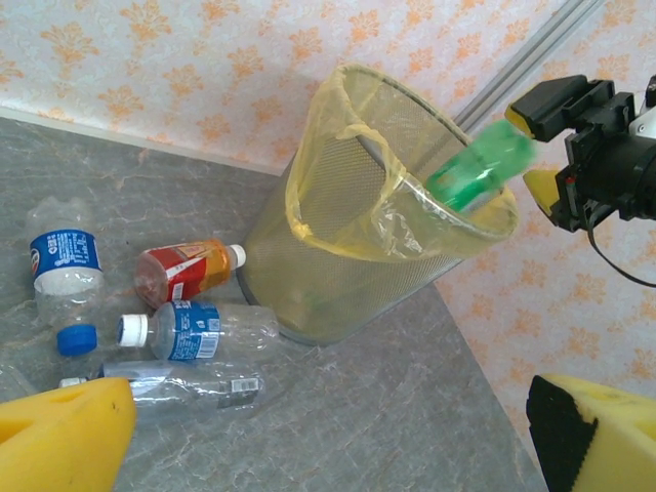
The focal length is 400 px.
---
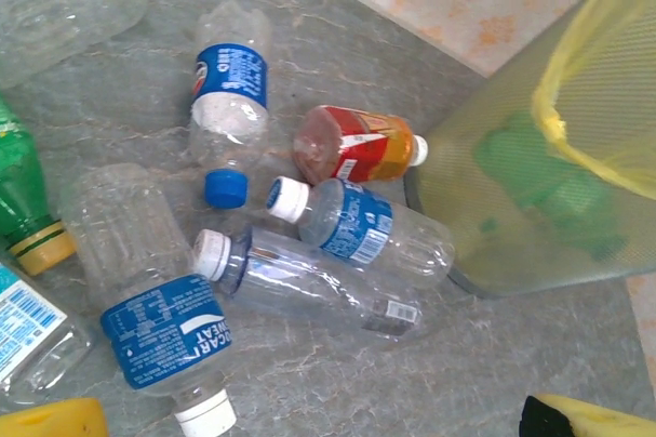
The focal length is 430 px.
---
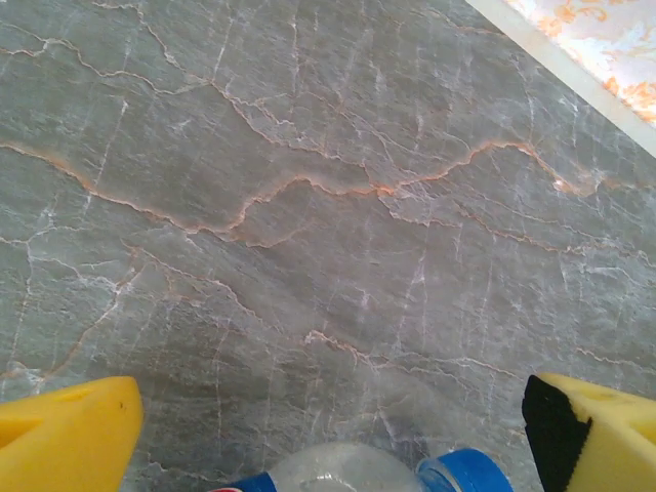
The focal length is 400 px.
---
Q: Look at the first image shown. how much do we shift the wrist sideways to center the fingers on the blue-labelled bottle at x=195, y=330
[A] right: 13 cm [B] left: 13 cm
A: [B]
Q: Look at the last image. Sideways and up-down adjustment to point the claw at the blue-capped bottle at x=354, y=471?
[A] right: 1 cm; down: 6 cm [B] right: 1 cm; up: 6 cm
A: [A]
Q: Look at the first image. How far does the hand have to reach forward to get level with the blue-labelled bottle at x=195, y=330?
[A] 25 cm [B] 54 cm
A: [A]
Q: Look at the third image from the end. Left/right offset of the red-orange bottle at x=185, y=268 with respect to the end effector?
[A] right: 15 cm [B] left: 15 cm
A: [B]
